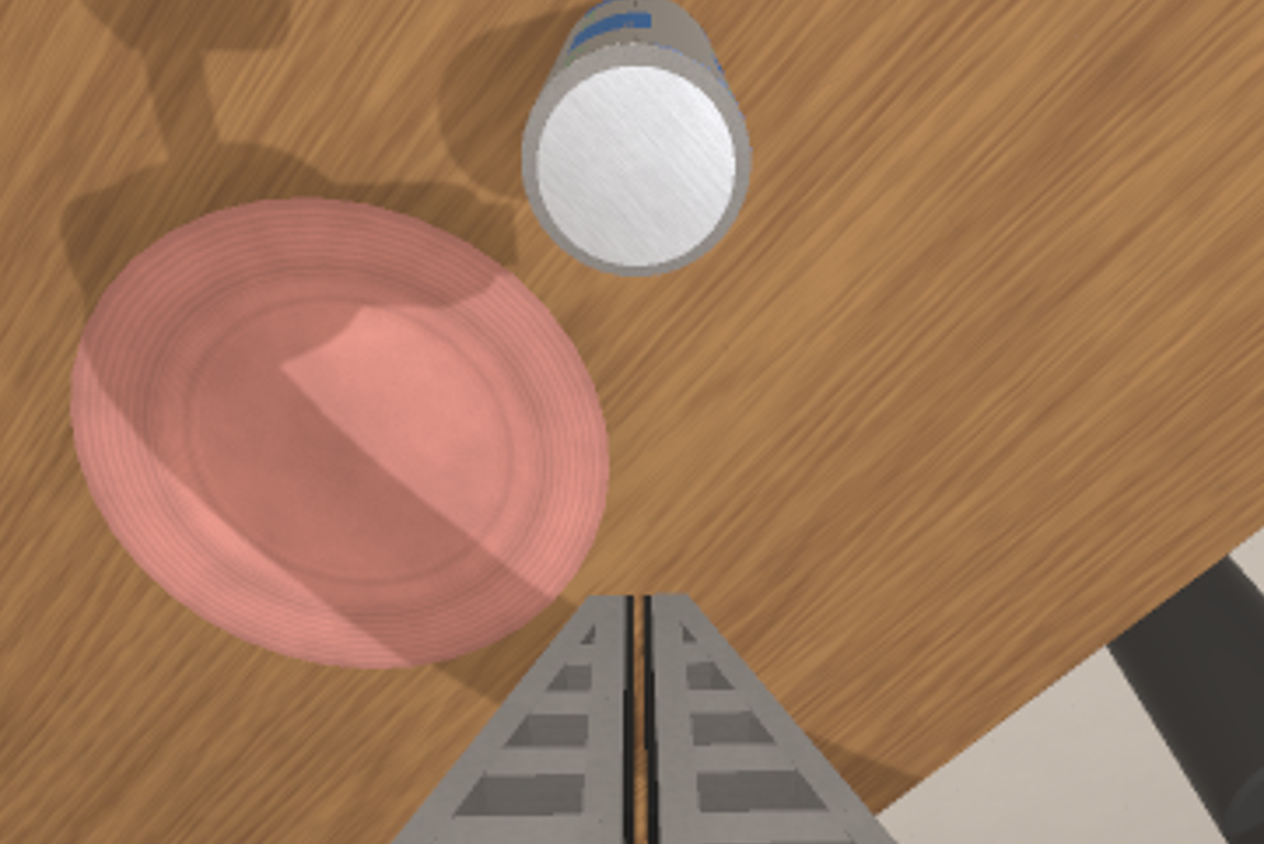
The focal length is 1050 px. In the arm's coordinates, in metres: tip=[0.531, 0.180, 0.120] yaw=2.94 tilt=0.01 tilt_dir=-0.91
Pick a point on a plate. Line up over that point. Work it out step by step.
Plate: pixel (341, 432)
Going straight down, the gripper lands at: (639, 220)
Gap right in the image ≈ -0.119 m
Gap up in the image ≈ -0.120 m
Image right, in the arm's axes = (cos(yaw), sin(yaw)) = (cos(2.94), sin(2.94)) = (-0.980, 0.200)
Image up, in the arm's axes = (-sin(yaw), cos(yaw)) = (-0.200, -0.980)
Move = gap right × image right + gap up × image up = -0.119 × (-0.980, 0.200) + (-0.120) × (-0.200, -0.980) = (0.141, 0.094) m
New position = tip + move = (0.531, 0.180) + (0.141, 0.094) = (0.672, 0.274) m
Length of the move = √(0.141² + 0.094²) = 0.169 m
Lined up before moving (within 0.02 m)? 0.169 ≥ 0.02, so no
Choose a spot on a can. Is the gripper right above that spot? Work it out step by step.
Can: pixel (635, 141)
Going straight down, the gripper lands at: (639, 220)
Gap right in the image ≈ -0.001 m
Gap up in the image ≈ 0.018 m
Image right, in the arm's axes = (cos(yaw), sin(yaw)) = (cos(2.94), sin(2.94)) = (-0.980, 0.200)
Image up, in the arm's axes = (-sin(yaw), cos(yaw)) = (-0.200, -0.980)
Move = gap right × image right + gap up × image up = -0.001 × (-0.980, 0.200) + 0.018 × (-0.200, -0.980) = (-0.003, -0.018) m
New position = tip + move = (0.531, 0.180) + (-0.003, -0.018) = (0.528, 0.162) m
Length of the move = √((-0.003)² + (-0.018)²) = 0.018 m
Lined up (within 0.02 m)? 0.018 < 0.02, so yes
